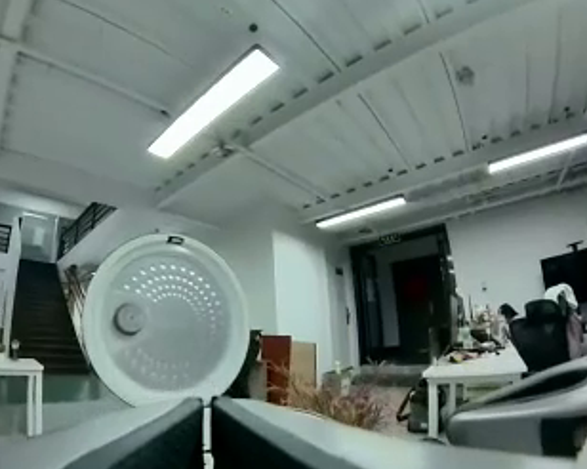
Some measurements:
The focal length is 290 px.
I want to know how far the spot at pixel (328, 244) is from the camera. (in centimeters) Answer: 509.2 cm
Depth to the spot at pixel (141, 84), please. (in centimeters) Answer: 186.6 cm
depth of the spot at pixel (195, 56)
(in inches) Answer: 69.5 in
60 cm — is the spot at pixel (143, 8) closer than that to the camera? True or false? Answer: False
